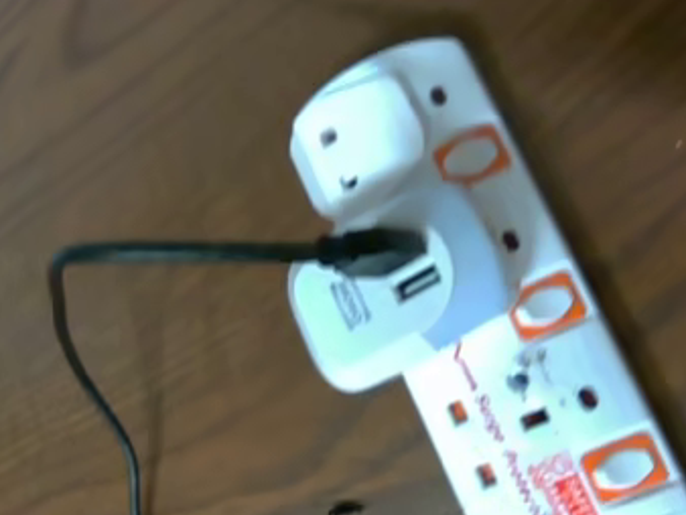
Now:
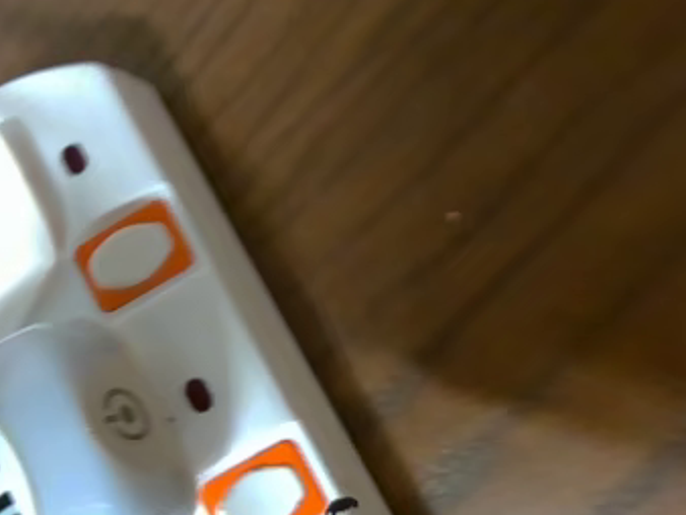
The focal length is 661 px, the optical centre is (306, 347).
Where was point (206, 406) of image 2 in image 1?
[515, 247]
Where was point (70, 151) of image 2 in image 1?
[435, 90]
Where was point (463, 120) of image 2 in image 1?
out of view
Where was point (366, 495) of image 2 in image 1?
[603, 316]
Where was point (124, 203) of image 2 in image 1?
[469, 125]
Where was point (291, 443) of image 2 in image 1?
[565, 271]
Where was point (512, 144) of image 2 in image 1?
out of view
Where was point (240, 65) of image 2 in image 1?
[538, 47]
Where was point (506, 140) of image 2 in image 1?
out of view
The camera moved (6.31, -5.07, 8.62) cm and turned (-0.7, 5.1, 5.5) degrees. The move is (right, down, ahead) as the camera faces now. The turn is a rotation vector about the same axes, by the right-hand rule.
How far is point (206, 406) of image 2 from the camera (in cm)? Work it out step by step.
Match in image 1: (515, 247)
Lens distortion: small
Corrected for the turn = (515, 247) rotated by (0.7, -5.1, -5.5) degrees = (442, 225)
Shift in x = 442 - 206 = 236 px
Pixels from centre = 442 - 306 = 136 px
Depth = (focal length * move right - pixels from centre * move ahead) / shift = (661 * 6.31 - 136 * 8.62) / 236 = (4170.91 - 1172.32) / 236 = 2998.59 / 236 = 12.7 cm
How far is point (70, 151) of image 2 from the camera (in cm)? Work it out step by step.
Match in image 1: (435, 90)
Lens distortion: small
Corrected for the turn = (435, 90) rotated by (0.7, -5.1, -5.5) degrees = (350, 75)
Shift in x = 350 - 70 = 280 px
Pixels from centre = 350 - 306 = 44 px
Depth = (focal length * move right - pixels from centre * move ahead) / shift = (661 * 6.31 - 44 * 8.62) / 280 = (4170.91 - 379.28) / 280 = 3791.63 / 280 = 13.5 cm
